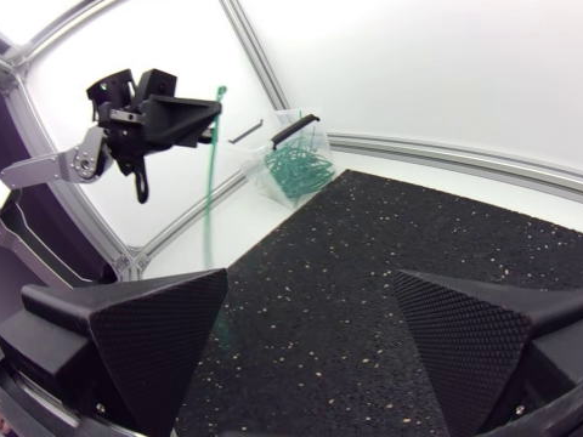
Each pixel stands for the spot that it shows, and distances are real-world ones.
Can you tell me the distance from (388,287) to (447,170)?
29.4cm

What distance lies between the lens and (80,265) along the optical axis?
1673 mm

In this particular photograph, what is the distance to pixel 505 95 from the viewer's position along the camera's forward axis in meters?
0.316

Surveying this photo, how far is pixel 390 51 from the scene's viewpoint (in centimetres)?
44.9

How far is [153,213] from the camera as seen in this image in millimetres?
810

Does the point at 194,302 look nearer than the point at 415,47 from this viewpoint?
Yes

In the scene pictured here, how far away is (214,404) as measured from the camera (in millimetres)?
313

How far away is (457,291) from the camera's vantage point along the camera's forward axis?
0.213 ft

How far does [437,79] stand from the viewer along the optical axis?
0.411 m

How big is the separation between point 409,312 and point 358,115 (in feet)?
2.158

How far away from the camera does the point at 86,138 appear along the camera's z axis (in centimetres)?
27.5

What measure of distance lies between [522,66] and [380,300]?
0.415 m

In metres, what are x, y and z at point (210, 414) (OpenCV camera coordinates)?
(-0.118, 0.273, 0.302)

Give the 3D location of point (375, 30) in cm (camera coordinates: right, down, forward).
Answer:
(16.1, -37.3, 43.7)

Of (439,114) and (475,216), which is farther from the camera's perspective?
(439,114)

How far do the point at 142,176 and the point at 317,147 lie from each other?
393mm

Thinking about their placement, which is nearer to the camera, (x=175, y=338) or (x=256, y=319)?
(x=175, y=338)

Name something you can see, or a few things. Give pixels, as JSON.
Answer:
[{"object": "tie", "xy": [210, 159]}]
